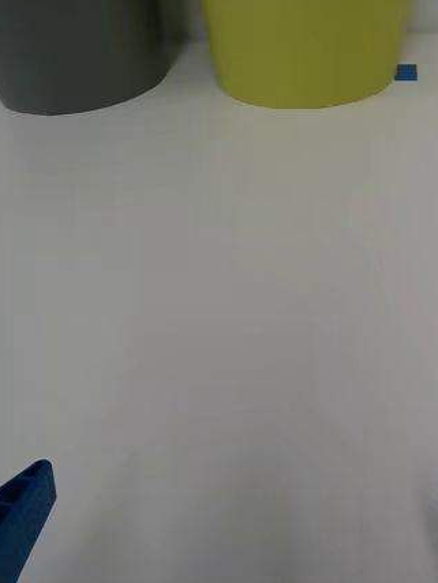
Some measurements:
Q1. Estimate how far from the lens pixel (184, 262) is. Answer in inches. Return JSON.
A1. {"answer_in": 11.5}

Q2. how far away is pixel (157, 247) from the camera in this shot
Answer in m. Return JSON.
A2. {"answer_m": 0.303}

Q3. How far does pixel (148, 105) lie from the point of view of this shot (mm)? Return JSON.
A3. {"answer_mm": 461}

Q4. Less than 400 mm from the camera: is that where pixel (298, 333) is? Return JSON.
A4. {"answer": true}

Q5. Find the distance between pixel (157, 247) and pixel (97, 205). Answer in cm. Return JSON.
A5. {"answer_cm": 6.7}

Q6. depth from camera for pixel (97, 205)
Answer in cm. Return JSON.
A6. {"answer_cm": 34.6}

